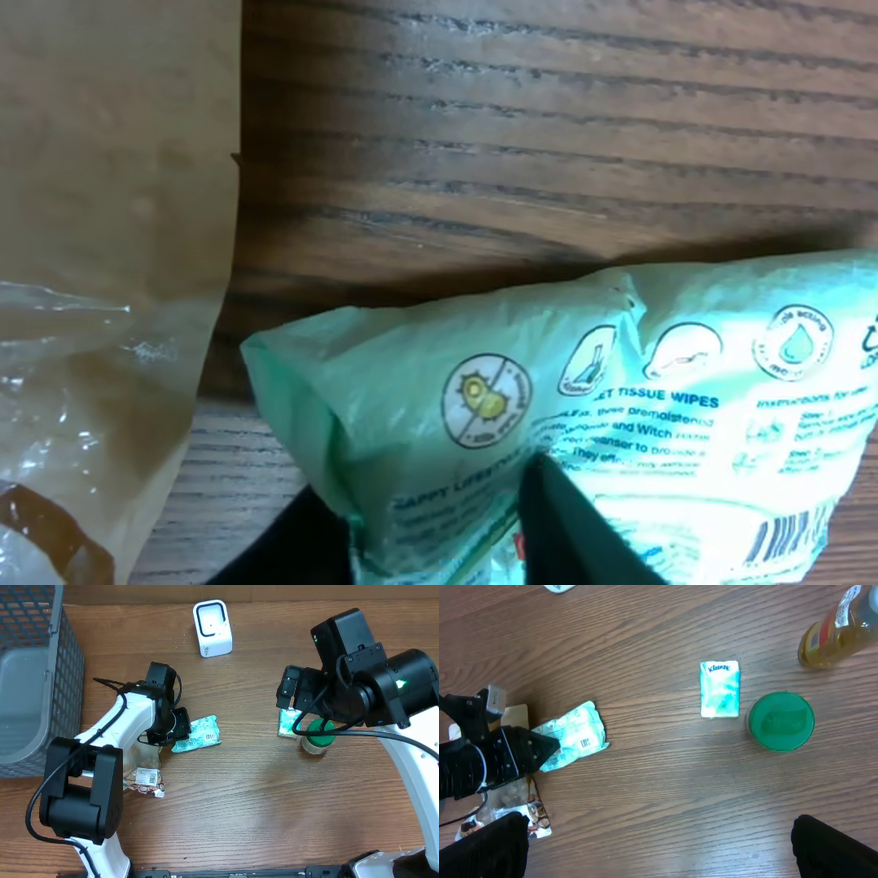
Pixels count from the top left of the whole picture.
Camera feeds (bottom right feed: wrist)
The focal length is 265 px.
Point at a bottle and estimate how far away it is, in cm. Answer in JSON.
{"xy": [839, 630], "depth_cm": 23.5}
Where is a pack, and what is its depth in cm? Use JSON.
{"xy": [575, 735], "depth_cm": 40.8}
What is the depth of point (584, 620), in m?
0.416
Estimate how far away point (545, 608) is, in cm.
42.9
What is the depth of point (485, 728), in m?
0.324
